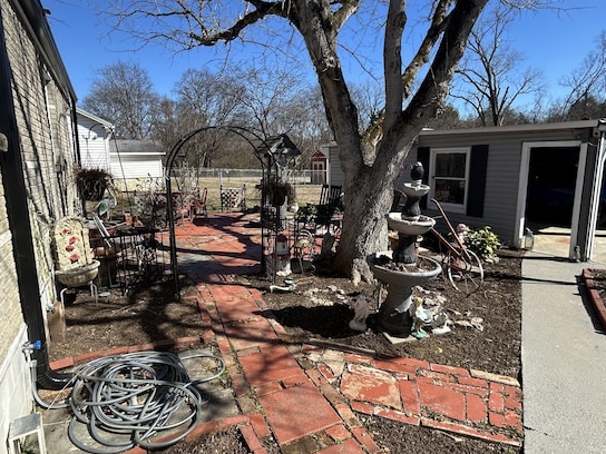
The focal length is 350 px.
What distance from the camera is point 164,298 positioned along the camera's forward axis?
464 cm

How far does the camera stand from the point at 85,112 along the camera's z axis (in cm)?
1583

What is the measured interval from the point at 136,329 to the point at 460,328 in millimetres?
3601

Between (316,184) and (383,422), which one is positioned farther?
(316,184)

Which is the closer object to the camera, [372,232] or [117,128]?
[372,232]

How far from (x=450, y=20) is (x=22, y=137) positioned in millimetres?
5081

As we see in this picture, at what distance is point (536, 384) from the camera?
3.14m

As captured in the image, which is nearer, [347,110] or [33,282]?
[33,282]

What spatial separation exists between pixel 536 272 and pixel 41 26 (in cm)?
873

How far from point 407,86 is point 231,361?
4.73 metres

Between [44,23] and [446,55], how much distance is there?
18.3ft

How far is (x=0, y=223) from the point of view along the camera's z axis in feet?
7.69

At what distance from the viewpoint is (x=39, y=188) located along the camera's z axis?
4193 mm

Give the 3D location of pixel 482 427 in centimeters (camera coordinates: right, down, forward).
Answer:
(127, 143, 261)

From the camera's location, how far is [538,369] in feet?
11.0

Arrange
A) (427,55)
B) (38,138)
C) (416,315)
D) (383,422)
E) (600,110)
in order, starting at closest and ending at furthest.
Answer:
(383,422) → (416,315) → (38,138) → (427,55) → (600,110)

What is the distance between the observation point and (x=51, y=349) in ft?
10.7

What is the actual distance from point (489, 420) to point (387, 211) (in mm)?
3043

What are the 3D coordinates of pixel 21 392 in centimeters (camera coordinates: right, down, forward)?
(-194, 114, 236)

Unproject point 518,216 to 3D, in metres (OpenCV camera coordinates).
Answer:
(4.40, -0.23, 7.40)

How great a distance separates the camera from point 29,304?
263 cm

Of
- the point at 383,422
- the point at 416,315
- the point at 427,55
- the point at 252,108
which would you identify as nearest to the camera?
the point at 383,422

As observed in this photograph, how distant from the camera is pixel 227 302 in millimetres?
4601
